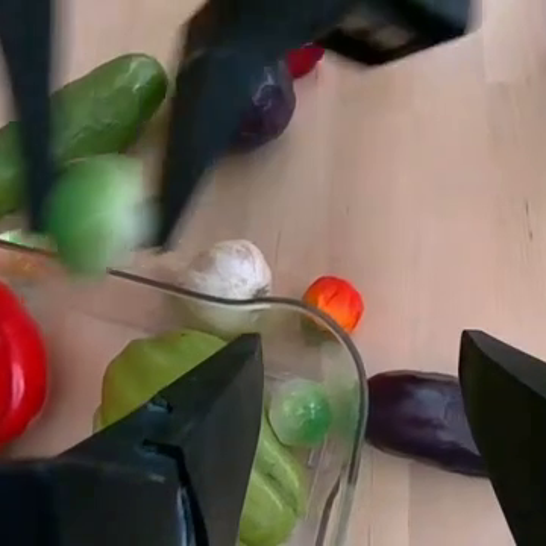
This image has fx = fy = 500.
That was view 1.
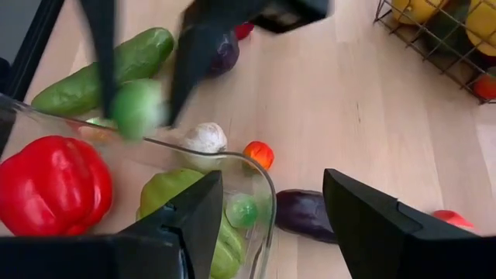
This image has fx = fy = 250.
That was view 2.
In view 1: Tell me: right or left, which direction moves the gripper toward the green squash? left
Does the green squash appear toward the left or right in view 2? left
